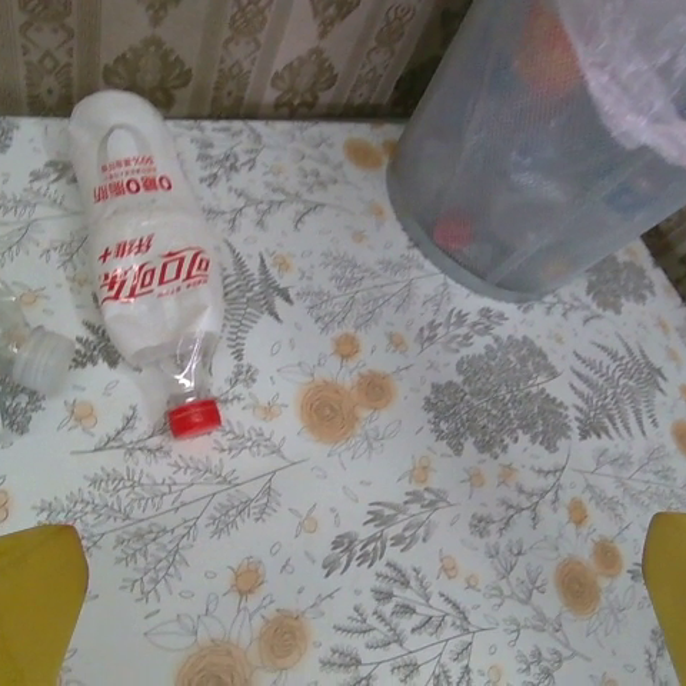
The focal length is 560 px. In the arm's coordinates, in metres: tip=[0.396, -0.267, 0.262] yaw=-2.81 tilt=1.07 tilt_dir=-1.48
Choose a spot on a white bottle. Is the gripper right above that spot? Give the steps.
White bottle: pixel (152, 243)
Where the gripper would land: (167, 647)
Offset right in the picture ~ -0.051 m
Offset up in the picture ~ 0.210 m
Picture right, in the arm's axes = (cos(yaw), sin(yaw)) = (cos(-2.81), sin(-2.81)) = (-0.946, -0.326)
Picture up, in the arm's axes = (-sin(yaw), cos(yaw)) = (0.326, -0.946)
Move = offset right * picture right + offset up * picture up = -0.051 * (-0.946, -0.326) + 0.210 * (0.326, -0.946) = (0.117, -0.182) m
Target = tip + move = (0.396, -0.267) + (0.117, -0.182) = (0.513, -0.449) m
Distance to move = sqrt(0.117**2 + (-0.182)**2) = 0.216 m
Lined up (within 0.02 m)? 0.216 >= 0.02, so no
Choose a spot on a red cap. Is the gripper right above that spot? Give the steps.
Red cap: pixel (196, 418)
Where the gripper would land: (167, 647)
Offset right in the picture ~ -0.007 m (as if seen from straight overhead; perspective puts the point's pixel right of the landing spot)
Offset up in the picture ~ 0.115 m
Picture right, in the arm's axes = (cos(yaw), sin(yaw)) = (cos(-2.81), sin(-2.81)) = (-0.946, -0.326)
Picture up, in the arm's axes = (-sin(yaw), cos(yaw)) = (0.326, -0.946)
Move = offset right * picture right + offset up * picture up = -0.007 * (-0.946, -0.326) + 0.115 * (0.326, -0.946) = (0.044, -0.107) m
Target = tip + move = (0.396, -0.267) + (0.044, -0.107) = (0.440, -0.374) m
Distance to move = sqrt(0.044**2 + (-0.107)**2) = 0.116 m
Lined up (within 0.02 m)? 0.116 >= 0.02, so no
